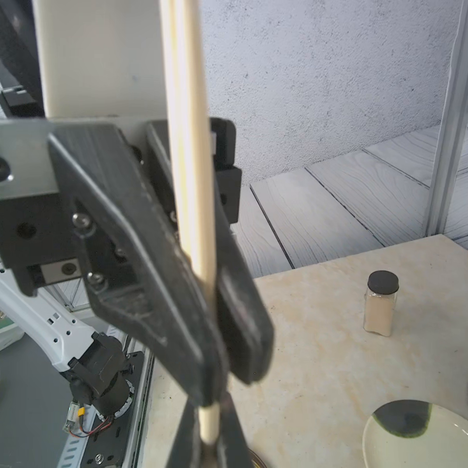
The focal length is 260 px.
Q: Where is the cream plate seen at (417, 434) vertically in the frame compared to the spice jar, up or down?
A: down
Q: Camera stays still; the cream plate seen at (417, 434) moves. Right or left to be horizontally centred?
A: left
